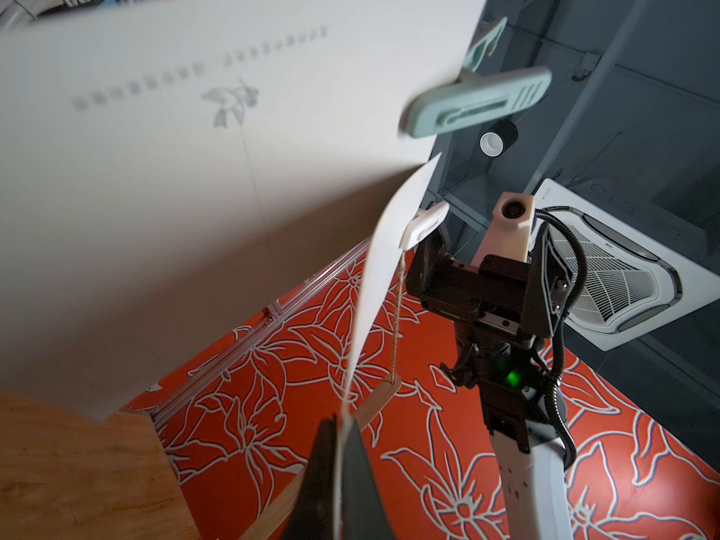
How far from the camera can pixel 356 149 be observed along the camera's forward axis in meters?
0.09

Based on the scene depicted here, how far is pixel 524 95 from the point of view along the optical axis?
106 millimetres

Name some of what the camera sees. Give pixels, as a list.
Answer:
- string [398,303]

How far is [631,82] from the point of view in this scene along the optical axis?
6.436ft

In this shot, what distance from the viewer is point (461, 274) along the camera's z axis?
1.029 feet

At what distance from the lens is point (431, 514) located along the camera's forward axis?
70.7 cm

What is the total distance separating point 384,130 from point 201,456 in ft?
3.02

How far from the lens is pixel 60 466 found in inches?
16.69

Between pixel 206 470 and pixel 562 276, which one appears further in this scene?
pixel 206 470

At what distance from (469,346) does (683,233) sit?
2084 mm

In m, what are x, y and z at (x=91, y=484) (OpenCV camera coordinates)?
(-0.419, 0.313, 0.451)

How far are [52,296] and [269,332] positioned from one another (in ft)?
2.89

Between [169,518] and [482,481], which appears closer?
[169,518]

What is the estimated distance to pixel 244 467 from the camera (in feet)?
2.46

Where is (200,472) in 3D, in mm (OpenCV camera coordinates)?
(-399, 472, 741)

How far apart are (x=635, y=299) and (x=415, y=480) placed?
1869mm

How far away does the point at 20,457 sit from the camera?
380mm

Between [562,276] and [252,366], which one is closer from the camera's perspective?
[562,276]
